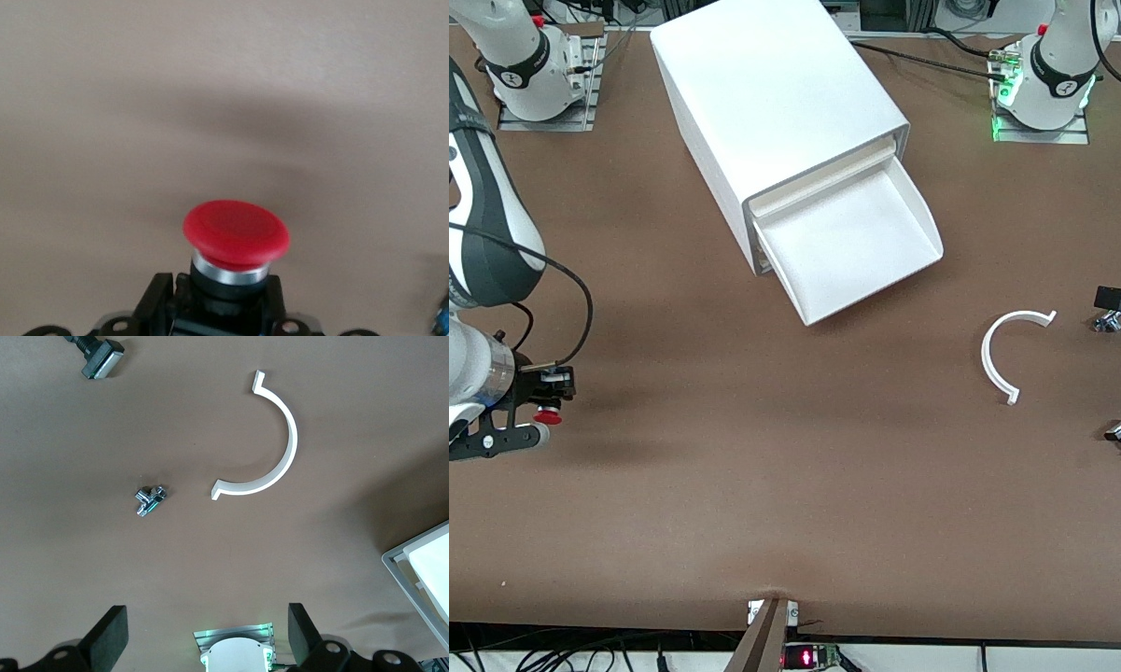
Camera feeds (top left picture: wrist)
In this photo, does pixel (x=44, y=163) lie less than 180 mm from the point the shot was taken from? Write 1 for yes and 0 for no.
0
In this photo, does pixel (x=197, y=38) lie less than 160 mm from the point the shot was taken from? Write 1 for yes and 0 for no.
0
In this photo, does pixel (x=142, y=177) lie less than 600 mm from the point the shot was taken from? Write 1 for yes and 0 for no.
1
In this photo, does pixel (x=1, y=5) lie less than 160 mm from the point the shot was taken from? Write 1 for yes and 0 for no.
0
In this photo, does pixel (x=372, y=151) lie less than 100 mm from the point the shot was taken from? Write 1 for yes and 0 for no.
0
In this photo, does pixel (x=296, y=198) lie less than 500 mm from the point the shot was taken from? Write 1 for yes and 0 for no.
1
